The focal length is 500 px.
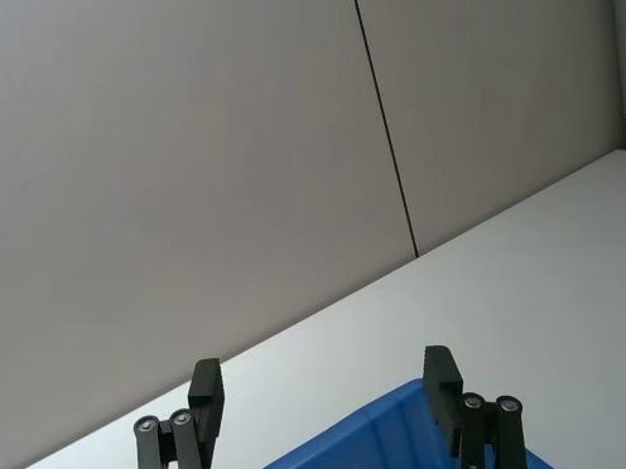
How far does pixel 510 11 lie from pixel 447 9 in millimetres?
110

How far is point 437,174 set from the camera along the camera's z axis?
661mm

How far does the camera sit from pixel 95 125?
456 mm

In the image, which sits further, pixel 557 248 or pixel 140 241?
pixel 557 248

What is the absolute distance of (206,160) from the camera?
513 mm

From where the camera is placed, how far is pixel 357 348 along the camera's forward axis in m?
0.524

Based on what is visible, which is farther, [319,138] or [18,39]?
[319,138]

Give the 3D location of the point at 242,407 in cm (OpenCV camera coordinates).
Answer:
(-6.7, 16.5, 48.4)

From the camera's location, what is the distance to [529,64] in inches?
27.34

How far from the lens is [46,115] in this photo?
43.5 cm

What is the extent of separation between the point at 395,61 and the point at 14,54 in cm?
40.8

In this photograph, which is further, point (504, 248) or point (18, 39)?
point (504, 248)

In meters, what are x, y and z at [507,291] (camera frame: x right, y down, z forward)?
(0.208, 0.061, 0.541)

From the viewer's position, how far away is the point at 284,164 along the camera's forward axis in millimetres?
556

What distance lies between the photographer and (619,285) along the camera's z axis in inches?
19.77

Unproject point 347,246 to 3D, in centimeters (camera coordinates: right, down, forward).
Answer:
(4.2, 1.4, 62.0)

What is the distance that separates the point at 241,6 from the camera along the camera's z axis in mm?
497

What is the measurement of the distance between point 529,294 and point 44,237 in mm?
485

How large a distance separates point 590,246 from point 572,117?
0.899 feet

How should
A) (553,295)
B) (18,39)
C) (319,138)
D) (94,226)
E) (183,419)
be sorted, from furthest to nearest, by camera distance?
(319,138) > (553,295) > (94,226) > (18,39) > (183,419)

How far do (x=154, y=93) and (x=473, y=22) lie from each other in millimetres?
423

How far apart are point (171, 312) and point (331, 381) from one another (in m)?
0.183

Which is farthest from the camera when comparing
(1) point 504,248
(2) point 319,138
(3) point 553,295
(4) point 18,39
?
(1) point 504,248
